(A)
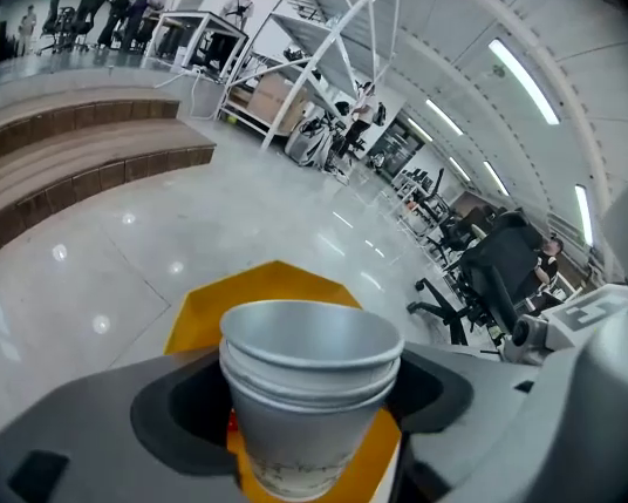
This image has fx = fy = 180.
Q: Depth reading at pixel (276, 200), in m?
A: 0.85 metres from the camera.
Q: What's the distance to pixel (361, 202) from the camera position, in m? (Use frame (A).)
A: I'd say 1.81 metres.
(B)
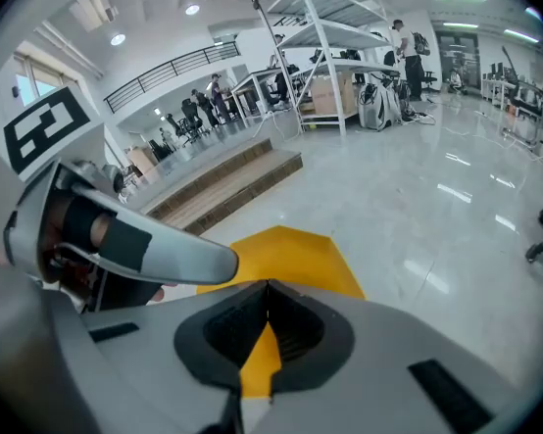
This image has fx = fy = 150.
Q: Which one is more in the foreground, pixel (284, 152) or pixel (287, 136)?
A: Going with pixel (284, 152).
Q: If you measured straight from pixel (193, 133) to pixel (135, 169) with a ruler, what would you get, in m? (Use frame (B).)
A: Estimated: 2.22 metres.
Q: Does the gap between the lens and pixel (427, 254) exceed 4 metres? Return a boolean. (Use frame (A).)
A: False
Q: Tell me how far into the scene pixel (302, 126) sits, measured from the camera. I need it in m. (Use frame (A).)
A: Around 1.27 metres.
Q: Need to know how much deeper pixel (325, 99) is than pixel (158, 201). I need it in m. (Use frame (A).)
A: 0.96 metres behind.
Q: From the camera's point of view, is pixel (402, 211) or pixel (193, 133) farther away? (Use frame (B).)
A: Probably pixel (193, 133).
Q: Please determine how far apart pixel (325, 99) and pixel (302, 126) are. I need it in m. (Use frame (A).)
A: It comes to 0.52 metres.
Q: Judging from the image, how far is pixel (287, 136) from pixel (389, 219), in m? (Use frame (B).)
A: About 1.40 metres apart.
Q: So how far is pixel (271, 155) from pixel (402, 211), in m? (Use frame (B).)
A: About 0.90 metres apart.
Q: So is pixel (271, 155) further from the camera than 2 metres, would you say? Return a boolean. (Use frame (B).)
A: False
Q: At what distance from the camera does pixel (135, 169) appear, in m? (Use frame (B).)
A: Close to 3.48 metres.
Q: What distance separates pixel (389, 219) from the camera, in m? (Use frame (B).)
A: It's 0.48 metres away.
